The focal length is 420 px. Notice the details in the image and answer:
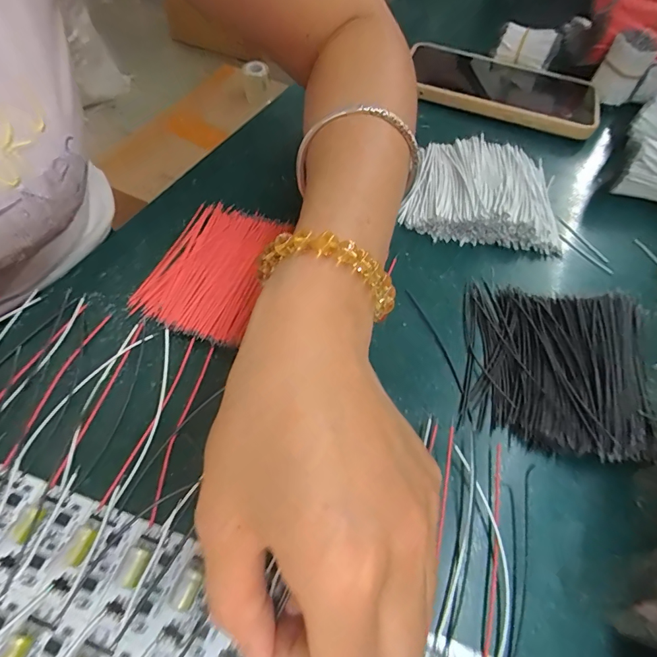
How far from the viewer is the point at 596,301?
21.4cm

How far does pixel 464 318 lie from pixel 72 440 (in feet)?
0.671

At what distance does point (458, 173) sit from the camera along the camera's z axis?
288mm

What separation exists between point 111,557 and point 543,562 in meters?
0.173

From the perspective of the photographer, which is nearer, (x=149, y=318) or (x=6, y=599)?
(x=6, y=599)

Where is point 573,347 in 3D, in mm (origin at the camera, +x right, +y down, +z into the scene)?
(122, 9, 209)

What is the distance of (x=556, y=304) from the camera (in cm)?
22.6

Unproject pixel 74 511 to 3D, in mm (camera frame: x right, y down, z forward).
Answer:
(-103, 74, 169)

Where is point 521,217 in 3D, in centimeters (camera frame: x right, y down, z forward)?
(12.7, -7.3, 27.4)

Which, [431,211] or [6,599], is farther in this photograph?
[431,211]

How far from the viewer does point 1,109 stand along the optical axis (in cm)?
17.7

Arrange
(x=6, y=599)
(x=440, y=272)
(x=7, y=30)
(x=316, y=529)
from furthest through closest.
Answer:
(x=440, y=272) > (x=7, y=30) > (x=6, y=599) > (x=316, y=529)

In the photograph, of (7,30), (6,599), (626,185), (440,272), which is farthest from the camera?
(626,185)

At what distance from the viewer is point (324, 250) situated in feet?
0.487

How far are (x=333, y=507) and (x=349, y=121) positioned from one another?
166 millimetres

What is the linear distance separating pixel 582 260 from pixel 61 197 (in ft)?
1.006

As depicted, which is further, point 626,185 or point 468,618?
point 626,185

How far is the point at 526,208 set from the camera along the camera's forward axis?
276mm

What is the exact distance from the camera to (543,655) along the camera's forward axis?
15.4cm

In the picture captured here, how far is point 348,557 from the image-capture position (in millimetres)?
101

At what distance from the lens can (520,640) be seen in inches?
6.14

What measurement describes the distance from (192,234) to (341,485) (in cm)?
19.7

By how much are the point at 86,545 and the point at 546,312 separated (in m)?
0.238
